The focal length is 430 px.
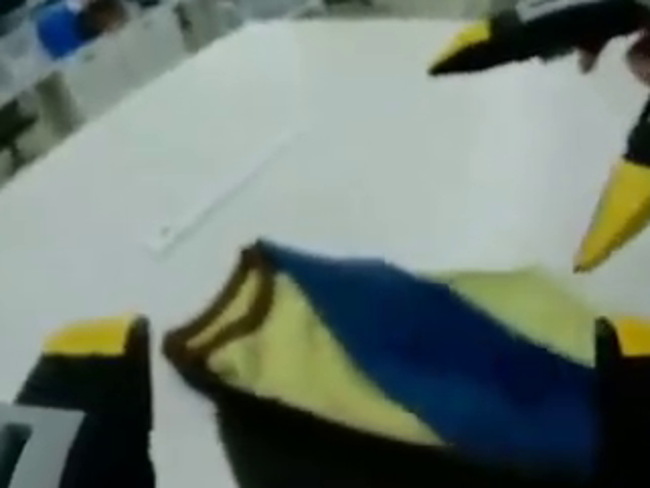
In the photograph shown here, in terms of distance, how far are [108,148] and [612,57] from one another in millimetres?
922

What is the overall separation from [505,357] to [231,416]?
0.193 metres

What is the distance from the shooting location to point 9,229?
62.0 centimetres

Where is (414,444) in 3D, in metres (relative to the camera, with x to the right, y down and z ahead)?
(0.050, 0.125, 0.240)

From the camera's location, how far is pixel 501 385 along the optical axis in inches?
10.33

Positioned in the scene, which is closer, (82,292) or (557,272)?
(557,272)

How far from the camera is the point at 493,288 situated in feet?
1.096

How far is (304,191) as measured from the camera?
505 mm

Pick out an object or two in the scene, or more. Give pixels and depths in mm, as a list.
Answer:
- white table [312,154]: 555 mm
- folded garment [383,387]: 293 mm
- thin white strip [211,205]: 530 mm

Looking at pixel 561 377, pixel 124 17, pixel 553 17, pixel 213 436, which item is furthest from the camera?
pixel 124 17

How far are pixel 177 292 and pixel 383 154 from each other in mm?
291

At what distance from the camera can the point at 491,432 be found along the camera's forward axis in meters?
0.236

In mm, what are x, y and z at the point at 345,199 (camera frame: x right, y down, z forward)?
(22, -49, 477)

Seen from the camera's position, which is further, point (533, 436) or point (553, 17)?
point (533, 436)

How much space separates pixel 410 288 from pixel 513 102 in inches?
13.88

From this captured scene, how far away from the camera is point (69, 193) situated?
656mm

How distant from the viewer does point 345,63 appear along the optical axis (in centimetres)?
75.8

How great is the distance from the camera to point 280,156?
22.54 inches
